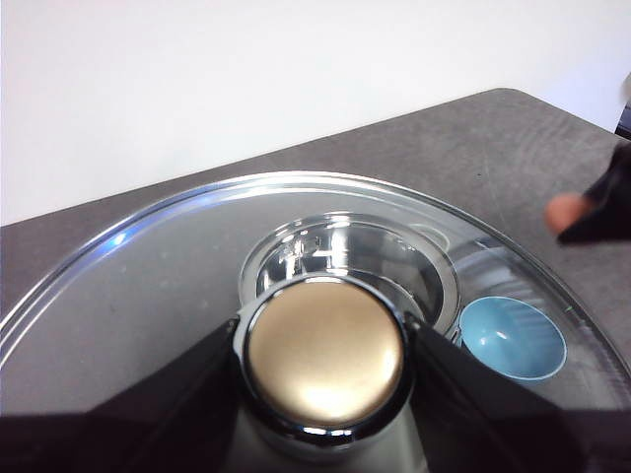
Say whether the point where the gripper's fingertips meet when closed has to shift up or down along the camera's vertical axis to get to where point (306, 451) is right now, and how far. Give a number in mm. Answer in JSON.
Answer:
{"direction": "down", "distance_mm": 17}

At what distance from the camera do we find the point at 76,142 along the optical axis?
0.759 meters

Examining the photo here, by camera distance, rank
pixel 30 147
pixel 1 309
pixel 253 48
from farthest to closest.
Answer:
pixel 253 48 → pixel 30 147 → pixel 1 309

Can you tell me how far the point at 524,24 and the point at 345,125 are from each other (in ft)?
1.658

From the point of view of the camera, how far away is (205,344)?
10.9cm

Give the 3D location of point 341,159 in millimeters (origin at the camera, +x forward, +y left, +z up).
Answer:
(926, -39, 162)

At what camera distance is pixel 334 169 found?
893mm

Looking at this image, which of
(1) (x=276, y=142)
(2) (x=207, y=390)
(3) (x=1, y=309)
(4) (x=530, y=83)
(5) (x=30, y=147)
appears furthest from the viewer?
(4) (x=530, y=83)

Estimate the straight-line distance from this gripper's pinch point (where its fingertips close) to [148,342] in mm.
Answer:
86

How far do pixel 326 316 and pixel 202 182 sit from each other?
2.675 ft

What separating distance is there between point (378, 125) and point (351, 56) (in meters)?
0.179

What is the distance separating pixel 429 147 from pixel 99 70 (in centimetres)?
63.1

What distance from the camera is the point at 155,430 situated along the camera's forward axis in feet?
0.239

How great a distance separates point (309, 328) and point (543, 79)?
137.6cm

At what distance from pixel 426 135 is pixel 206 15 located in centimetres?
50.9

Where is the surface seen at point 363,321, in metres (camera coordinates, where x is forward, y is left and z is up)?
(0.104, -0.009, -0.020)

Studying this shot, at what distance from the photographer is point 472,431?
0.265 feet

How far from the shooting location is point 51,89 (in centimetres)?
69.2

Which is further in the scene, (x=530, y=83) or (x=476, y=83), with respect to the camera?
(x=530, y=83)

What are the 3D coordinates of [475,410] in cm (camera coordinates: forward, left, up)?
(8.0, -2.7, -3.1)

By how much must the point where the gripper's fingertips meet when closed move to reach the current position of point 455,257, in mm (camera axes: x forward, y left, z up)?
(75, -62, 17)

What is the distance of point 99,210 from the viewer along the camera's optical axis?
0.812 meters

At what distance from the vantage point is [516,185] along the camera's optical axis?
83.3cm

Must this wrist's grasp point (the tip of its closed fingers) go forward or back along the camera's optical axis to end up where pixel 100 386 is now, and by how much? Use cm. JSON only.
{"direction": "forward", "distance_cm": 3.4}

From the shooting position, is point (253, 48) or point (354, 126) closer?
point (253, 48)

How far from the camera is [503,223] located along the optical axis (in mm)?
755
